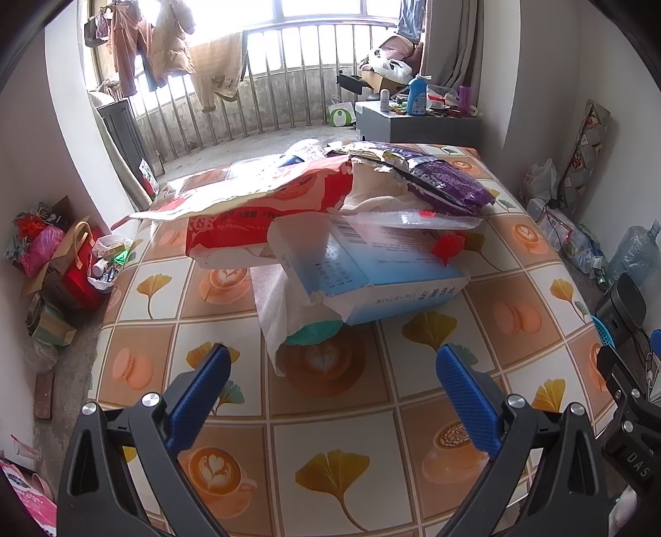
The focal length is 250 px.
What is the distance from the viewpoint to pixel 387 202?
8.01 inches

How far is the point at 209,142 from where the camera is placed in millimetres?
1990

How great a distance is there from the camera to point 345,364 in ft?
0.641

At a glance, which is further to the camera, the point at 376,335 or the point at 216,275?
the point at 216,275

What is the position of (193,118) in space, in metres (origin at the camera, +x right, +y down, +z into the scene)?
(-1.259, -1.462, 1.749)

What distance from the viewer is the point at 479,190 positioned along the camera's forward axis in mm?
219

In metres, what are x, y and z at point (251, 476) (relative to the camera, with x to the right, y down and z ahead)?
(-0.058, 0.145, 0.138)

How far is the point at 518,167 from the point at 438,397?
1.473 metres

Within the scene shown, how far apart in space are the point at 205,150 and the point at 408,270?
247.0cm

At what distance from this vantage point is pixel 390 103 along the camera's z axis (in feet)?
3.391

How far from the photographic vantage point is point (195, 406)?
7.2 centimetres

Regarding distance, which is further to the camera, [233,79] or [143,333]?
[233,79]

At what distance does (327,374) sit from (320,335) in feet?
0.129

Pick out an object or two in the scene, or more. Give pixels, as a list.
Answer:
- white wrapper (281,318)

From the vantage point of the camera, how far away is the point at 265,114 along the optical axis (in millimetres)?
1917

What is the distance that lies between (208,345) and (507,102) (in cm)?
148.2

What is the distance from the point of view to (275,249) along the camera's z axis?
0.151m
